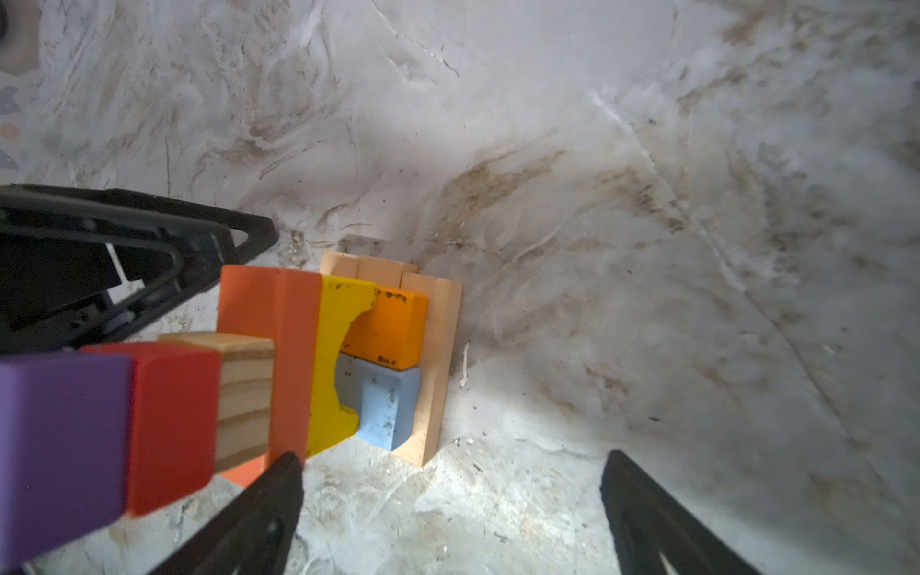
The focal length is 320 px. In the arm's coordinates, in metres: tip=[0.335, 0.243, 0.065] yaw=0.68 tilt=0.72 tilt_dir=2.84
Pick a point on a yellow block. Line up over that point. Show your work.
Yellow block: pixel (350, 296)
Going straight down, the gripper lands at: (498, 425)
Gap right in the image ≈ -0.038 m
Gap up in the image ≈ 0.049 m
Image right, in the arm's axes = (cos(yaw), sin(yaw)) = (cos(0.68), sin(0.68)) = (0.778, 0.629)
Image up, in the arm's axes = (-sin(yaw), cos(yaw)) = (-0.629, 0.778)
Move = gap right × image right + gap up × image up = -0.038 × (0.778, 0.629) + 0.049 × (-0.629, 0.778) = (-0.060, 0.014) m
New position = tip + move = (0.335, 0.243) + (-0.060, 0.014) = (0.275, 0.257) m
Distance to move = √((-0.060)² + 0.014²) = 0.062 m
Lined up to begin with (within 0.02 m)? 0.062 ≥ 0.02, so no
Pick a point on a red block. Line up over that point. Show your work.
Red block: pixel (177, 372)
Going straight down, the gripper lands at: (498, 425)
Gap right in the image ≈ -0.040 m
Gap up in the image ≈ 0.031 m
Image right, in the arm's axes = (cos(yaw), sin(yaw)) = (cos(0.68), sin(0.68)) = (0.778, 0.629)
Image up, in the arm's axes = (-sin(yaw), cos(yaw)) = (-0.629, 0.778)
Move = gap right × image right + gap up × image up = -0.040 × (0.778, 0.629) + 0.031 × (-0.629, 0.778) = (-0.051, -0.001) m
New position = tip + move = (0.335, 0.243) + (-0.051, -0.001) = (0.284, 0.242) m
Distance to move = √((-0.051)² + (-0.001)²) = 0.051 m
Lined up to begin with (within 0.02 m)? 0.051 ≥ 0.02, so no
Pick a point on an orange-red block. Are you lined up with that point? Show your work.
Orange-red block: pixel (270, 298)
Going straight down, the gripper lands at: (498, 425)
Gap right in the image ≈ -0.042 m
Gap up in the image ≈ 0.047 m
Image right, in the arm's axes = (cos(yaw), sin(yaw)) = (cos(0.68), sin(0.68)) = (0.778, 0.629)
Image up, in the arm's axes = (-sin(yaw), cos(yaw)) = (-0.629, 0.778)
Move = gap right × image right + gap up × image up = -0.042 × (0.778, 0.629) + 0.047 × (-0.629, 0.778) = (-0.062, 0.010) m
New position = tip + move = (0.335, 0.243) + (-0.062, 0.010) = (0.273, 0.253) m
Distance to move = √((-0.062)² + 0.010²) = 0.063 m
Lined up (within 0.02 m)? 0.063 ≥ 0.02, so no
